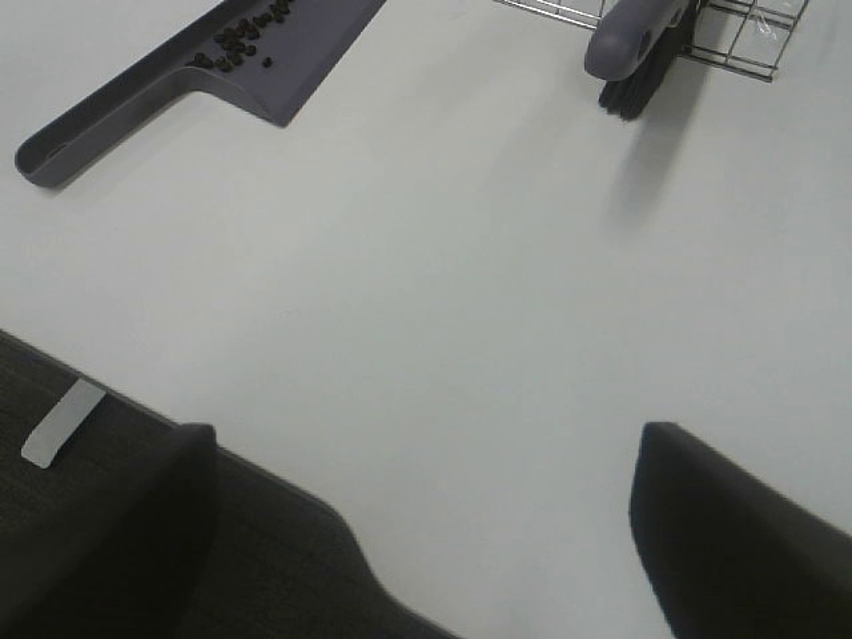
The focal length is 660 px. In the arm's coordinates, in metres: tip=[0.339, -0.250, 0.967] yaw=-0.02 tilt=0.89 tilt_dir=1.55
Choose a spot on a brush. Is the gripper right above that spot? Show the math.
Brush: pixel (635, 45)
Where the gripper would land: (416, 601)
Gap right in the image ≈ 0.114 m
Gap up in the image ≈ 0.256 m
Image right, in the arm's axes = (cos(yaw), sin(yaw)) = (cos(-0.02), sin(-0.02)) = (1.000, -0.020)
Image up, in the arm's axes = (-sin(yaw), cos(yaw)) = (0.020, 1.000)
Move = gap right · image right + gap up · image up = 0.114 · (1.000, -0.020) + 0.256 · (0.020, 1.000) = (0.119, 0.254) m
Target = tip + move = (0.339, -0.250) + (0.119, 0.254) = (0.458, 0.004) m
Distance to move = √(0.119² + 0.254²) = 0.280 m
Lined up (within 0.02 m)? 0.280 ≥ 0.02, so no
